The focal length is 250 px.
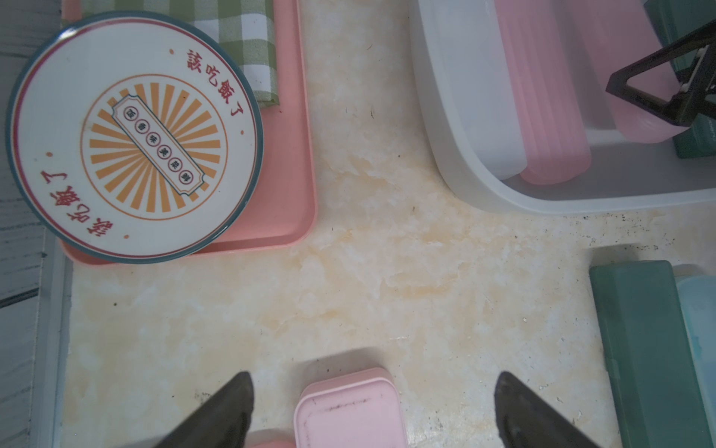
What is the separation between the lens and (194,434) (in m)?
0.064

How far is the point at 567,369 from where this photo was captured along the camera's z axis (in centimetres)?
25.7

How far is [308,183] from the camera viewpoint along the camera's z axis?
9.98 inches

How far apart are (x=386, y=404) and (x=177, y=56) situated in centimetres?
34.2

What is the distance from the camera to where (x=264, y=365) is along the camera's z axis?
230mm

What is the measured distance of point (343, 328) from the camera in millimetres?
241

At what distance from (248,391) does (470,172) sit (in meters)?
0.177

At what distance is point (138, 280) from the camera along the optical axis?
230mm

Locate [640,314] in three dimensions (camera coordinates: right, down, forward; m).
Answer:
(0.270, 0.072, 0.245)

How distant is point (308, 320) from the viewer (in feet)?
0.783

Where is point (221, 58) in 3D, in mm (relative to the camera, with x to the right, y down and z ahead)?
(-129, -148, 224)

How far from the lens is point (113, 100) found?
0.226m

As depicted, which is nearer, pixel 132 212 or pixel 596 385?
pixel 132 212

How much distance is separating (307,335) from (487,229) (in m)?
0.210

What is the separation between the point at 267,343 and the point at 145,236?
0.141m
